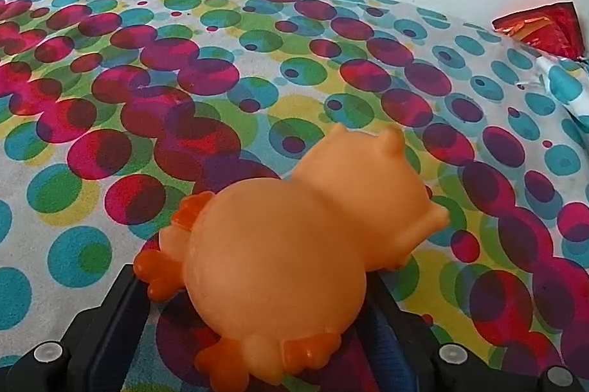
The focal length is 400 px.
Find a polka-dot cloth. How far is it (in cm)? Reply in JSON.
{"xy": [6, 133], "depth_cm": 16.4}
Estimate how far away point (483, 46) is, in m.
0.240
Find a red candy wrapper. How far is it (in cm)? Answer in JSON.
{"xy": [548, 29], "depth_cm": 23.4}
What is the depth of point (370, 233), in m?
0.096
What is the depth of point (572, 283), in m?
0.127
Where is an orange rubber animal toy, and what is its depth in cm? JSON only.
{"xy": [270, 261], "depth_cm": 8.6}
